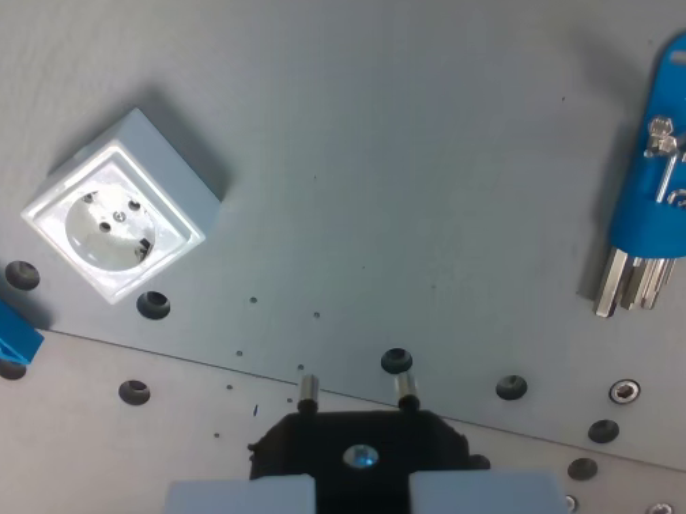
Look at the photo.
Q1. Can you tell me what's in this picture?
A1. A dark gripper with two metal-tipped fingers reaches over a grey metal surface with holes in it, with a white power socket on the left and a blue holder of metal hex keys on the right.

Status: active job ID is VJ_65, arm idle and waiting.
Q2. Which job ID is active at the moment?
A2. The active job ID is VJ_65.

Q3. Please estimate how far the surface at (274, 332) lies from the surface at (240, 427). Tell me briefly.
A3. About 6.9 cm apart.

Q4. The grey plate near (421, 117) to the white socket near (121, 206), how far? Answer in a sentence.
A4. The distance is about 14.8 cm.

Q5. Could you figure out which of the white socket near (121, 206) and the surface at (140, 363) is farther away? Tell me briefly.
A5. The surface at (140, 363).

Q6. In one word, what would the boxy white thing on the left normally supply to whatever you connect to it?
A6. Electricity

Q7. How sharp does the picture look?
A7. It's a little soft, but the main objects are still clear.

